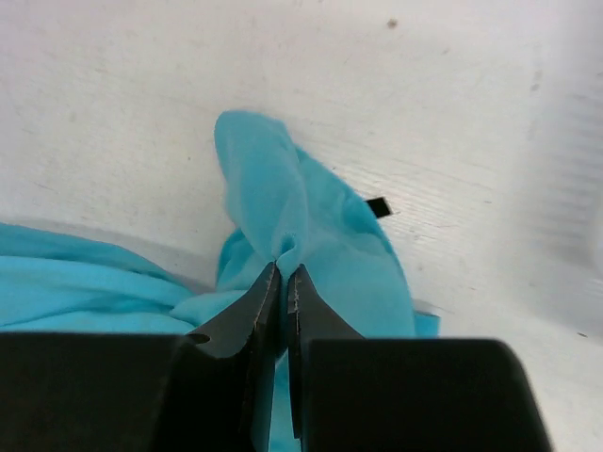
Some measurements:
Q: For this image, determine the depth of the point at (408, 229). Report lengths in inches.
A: 10.7
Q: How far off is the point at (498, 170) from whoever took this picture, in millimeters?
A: 266
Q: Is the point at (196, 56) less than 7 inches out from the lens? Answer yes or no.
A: no
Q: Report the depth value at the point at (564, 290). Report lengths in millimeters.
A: 266
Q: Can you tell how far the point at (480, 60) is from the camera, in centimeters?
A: 26.5
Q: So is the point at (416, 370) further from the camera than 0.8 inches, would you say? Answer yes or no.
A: yes
